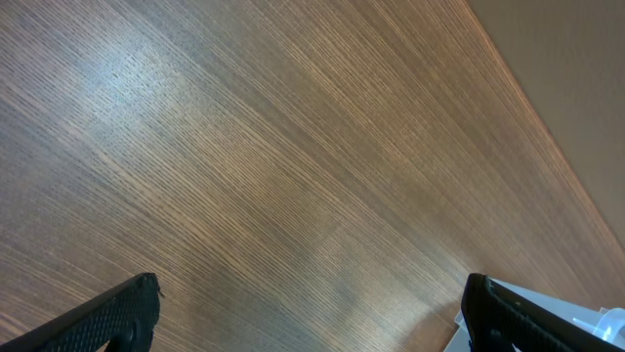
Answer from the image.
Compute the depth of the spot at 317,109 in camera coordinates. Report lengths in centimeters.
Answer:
30.4
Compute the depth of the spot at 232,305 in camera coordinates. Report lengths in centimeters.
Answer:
28.7
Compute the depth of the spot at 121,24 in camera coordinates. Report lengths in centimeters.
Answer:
24.4
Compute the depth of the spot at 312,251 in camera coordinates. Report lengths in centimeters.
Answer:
31.1
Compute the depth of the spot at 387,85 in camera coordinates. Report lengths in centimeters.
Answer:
32.8
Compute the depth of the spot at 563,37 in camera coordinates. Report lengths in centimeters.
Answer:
30.9
